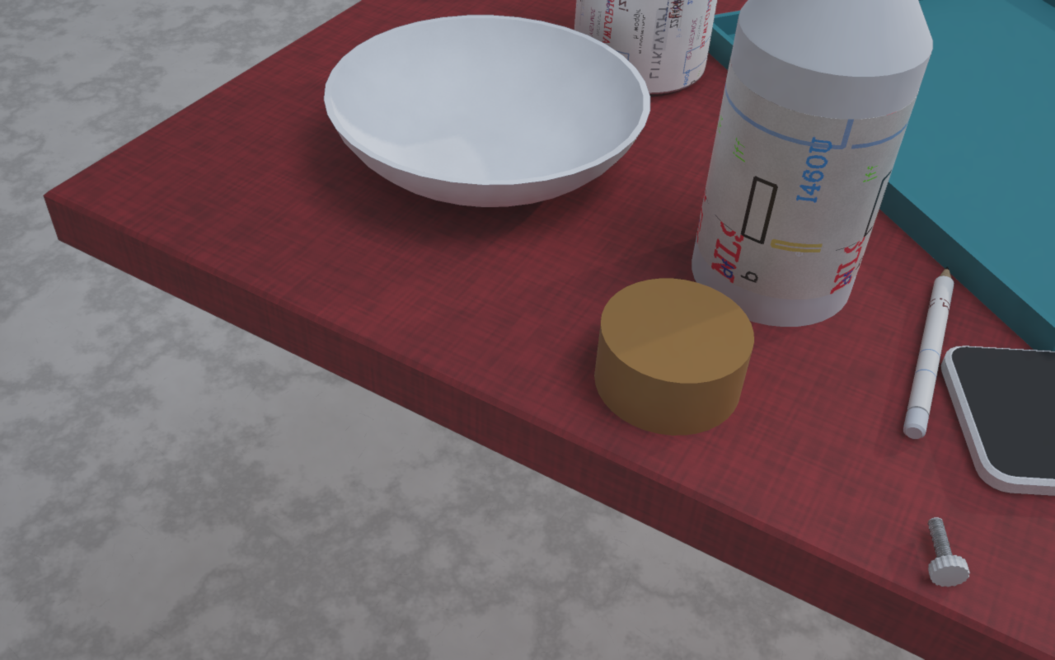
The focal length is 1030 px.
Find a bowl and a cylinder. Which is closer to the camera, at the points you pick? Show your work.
Bowl: at (487, 108), depth ≈ 53.3 cm
Cylinder: at (672, 355), depth ≈ 37.1 cm
Comparison: 37.1 < 53.3
Closer to the camera: cylinder
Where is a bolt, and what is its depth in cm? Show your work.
Location: (944, 561)
Edge pixels: (933, 518), (952, 585)
Size in pixels = sqrt((952 - 933)^2 + (585 - 518)^2) = 70 px
Physical size ≈ 2.3 cm
Depth = focal length * physical size / size in pixels = 1030 * 2.3 / 70 = 33.8 cm
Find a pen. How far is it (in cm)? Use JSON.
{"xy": [929, 357], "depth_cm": 40.5}
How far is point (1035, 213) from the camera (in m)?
0.487
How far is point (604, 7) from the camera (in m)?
0.526
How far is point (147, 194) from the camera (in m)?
0.475
